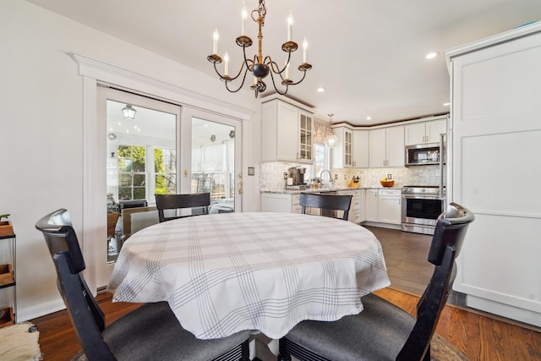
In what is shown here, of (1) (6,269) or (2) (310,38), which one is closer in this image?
(1) (6,269)

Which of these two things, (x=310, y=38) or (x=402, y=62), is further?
(x=402, y=62)

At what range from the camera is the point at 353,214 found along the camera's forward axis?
4.97 m

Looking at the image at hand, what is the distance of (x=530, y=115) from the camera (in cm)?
164

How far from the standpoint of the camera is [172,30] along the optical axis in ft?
6.87

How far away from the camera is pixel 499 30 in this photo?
2082 millimetres

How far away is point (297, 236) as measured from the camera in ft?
3.52

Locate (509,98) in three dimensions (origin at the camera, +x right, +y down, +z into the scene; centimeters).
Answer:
(183, -63, 173)

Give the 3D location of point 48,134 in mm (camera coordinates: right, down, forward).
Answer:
(-1808, -372, 1836)

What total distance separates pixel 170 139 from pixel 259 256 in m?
2.39

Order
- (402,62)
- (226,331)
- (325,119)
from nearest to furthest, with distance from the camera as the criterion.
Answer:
(226,331) → (402,62) → (325,119)

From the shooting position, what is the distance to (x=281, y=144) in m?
3.55

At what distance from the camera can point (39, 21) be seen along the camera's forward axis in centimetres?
180

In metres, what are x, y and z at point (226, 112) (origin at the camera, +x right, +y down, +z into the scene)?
(-0.63, -0.96, 3.18)

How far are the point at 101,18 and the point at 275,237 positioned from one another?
7.81ft

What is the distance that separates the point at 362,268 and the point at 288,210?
2.56m

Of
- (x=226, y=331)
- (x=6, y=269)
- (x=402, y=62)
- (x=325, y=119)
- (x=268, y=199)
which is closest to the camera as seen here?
(x=226, y=331)

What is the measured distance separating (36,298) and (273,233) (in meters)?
2.07

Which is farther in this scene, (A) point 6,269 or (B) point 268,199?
(B) point 268,199

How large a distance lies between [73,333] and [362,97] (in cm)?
444

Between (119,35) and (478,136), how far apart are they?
3.33 m

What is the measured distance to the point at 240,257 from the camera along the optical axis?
2.55 ft

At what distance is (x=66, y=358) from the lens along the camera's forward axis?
1345 mm
